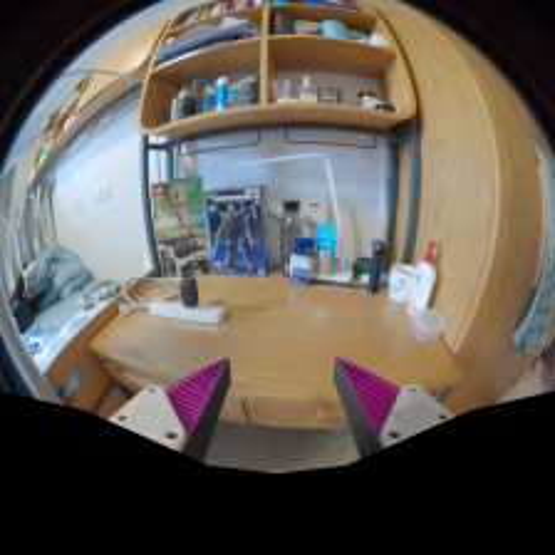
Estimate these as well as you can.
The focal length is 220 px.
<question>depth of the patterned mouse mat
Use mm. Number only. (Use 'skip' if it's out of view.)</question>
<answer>skip</answer>
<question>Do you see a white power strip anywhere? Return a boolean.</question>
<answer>True</answer>
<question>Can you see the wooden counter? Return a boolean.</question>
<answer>True</answer>
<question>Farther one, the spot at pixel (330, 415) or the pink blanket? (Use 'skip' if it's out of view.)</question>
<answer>skip</answer>
